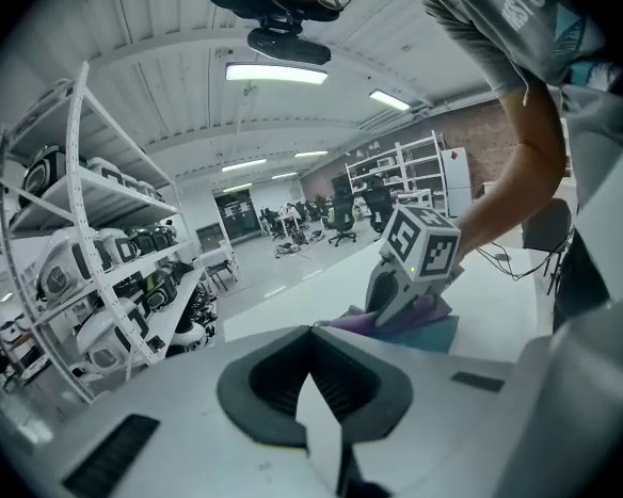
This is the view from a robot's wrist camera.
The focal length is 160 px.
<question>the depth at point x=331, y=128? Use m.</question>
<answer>~3.420 m</answer>
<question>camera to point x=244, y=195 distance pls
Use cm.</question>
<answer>~522.7 cm</answer>
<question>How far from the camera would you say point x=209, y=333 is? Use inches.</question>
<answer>~47.3 in</answer>
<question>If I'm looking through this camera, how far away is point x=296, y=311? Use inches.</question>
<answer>~16.0 in</answer>
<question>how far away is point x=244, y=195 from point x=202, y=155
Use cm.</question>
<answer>~219.4 cm</answer>
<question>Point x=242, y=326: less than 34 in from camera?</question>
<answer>Yep</answer>
